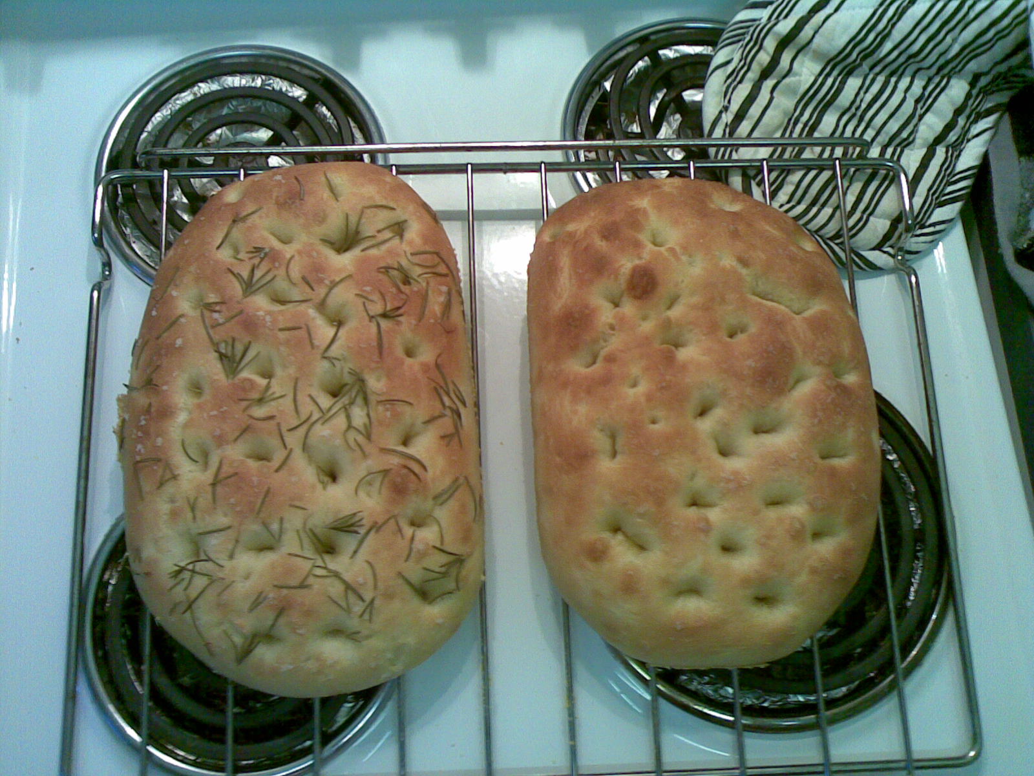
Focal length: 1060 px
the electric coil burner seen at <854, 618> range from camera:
72.1cm
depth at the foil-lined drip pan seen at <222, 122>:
80.5cm
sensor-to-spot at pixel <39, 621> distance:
71.4cm
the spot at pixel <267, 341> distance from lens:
65.9cm
